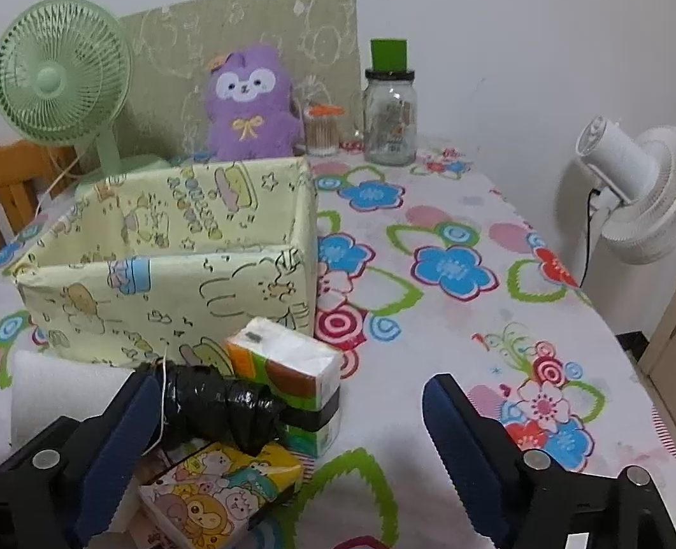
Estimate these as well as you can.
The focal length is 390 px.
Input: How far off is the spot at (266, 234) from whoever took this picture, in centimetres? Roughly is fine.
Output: Around 35 centimetres.
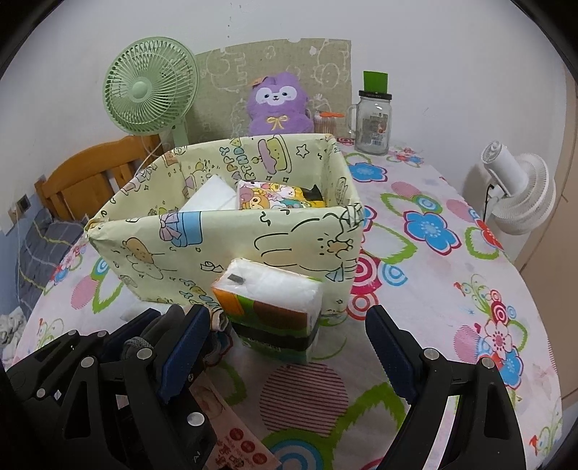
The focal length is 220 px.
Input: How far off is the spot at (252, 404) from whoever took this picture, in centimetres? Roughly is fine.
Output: Around 12 centimetres.
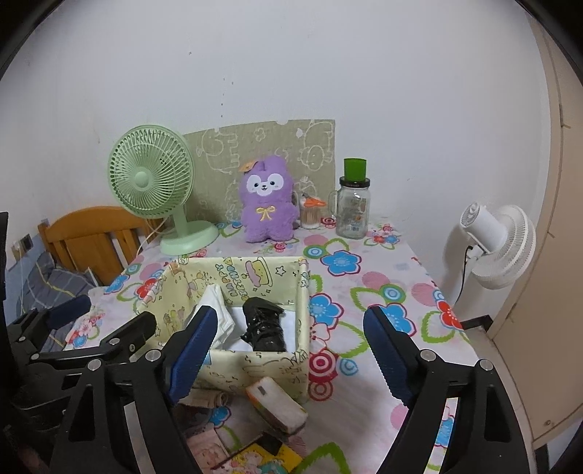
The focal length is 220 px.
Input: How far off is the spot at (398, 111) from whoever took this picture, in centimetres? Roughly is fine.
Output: Around 49 centimetres.
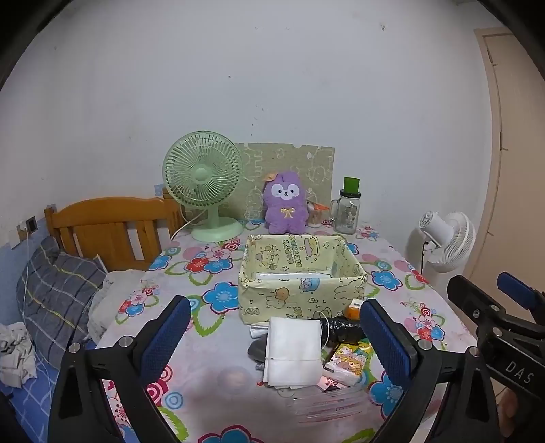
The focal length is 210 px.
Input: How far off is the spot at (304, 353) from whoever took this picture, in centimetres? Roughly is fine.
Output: Around 23 centimetres.
